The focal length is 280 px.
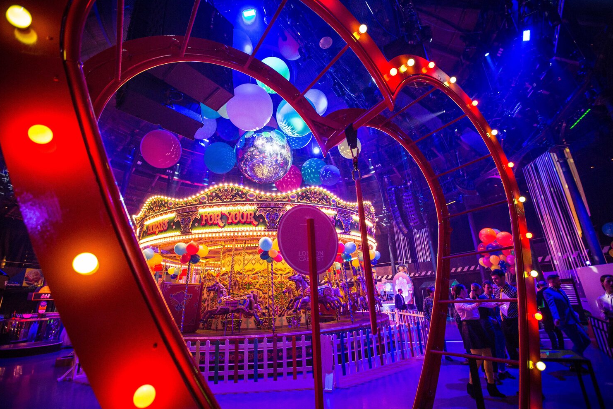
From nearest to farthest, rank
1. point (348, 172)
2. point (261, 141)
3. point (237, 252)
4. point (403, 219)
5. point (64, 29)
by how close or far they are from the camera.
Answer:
point (64, 29) < point (261, 141) < point (237, 252) < point (403, 219) < point (348, 172)

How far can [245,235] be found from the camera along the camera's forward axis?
29.8 ft

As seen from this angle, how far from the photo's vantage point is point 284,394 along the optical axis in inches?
200

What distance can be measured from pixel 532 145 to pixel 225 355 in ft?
39.5

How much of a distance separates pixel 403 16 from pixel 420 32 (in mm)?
569

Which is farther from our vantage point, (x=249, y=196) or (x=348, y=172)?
(x=348, y=172)

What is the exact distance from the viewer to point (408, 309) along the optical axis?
1757 centimetres

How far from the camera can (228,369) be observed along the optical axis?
233 inches

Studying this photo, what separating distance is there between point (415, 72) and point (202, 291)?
850 centimetres

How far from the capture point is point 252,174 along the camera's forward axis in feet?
21.7

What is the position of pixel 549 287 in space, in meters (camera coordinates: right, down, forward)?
(5.34, 1.82, 6.05)

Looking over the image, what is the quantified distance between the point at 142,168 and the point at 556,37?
17671 mm

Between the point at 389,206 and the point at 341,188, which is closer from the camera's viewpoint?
the point at 389,206

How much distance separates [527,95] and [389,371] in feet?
29.4

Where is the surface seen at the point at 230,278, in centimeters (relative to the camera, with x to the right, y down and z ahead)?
(-245, 240, 891)

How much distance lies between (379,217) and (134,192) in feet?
55.0

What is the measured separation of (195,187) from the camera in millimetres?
18366

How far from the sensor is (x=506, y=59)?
7.86 metres

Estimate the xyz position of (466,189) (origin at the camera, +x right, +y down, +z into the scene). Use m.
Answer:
(6.82, -0.64, 11.74)

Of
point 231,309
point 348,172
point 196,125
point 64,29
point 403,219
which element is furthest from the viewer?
point 348,172

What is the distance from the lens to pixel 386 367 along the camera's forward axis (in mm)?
6397

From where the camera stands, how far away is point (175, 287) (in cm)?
762
